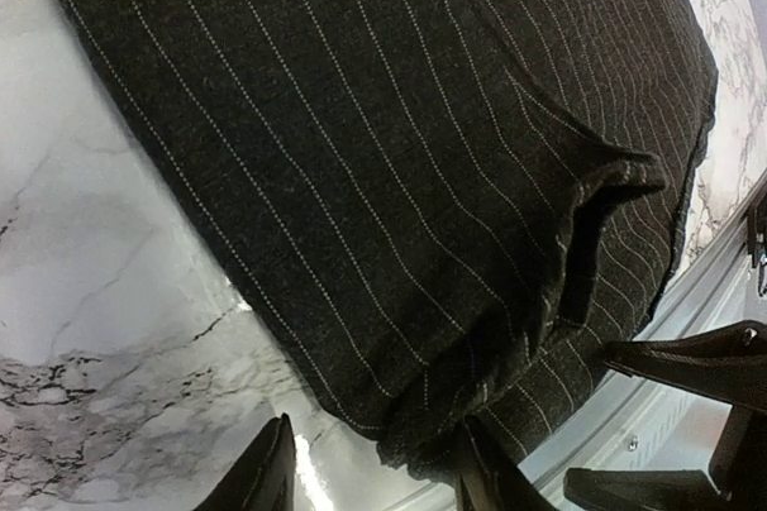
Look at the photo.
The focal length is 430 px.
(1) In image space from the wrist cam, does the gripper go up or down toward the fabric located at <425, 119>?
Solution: Go up.
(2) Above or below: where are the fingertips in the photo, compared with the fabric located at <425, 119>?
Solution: In the photo, the fingertips are below the fabric located at <425, 119>.
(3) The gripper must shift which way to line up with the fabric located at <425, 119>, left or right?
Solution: I'd say right.
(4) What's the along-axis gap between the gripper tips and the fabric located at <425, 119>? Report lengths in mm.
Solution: The fabric located at <425, 119>: 49 mm.
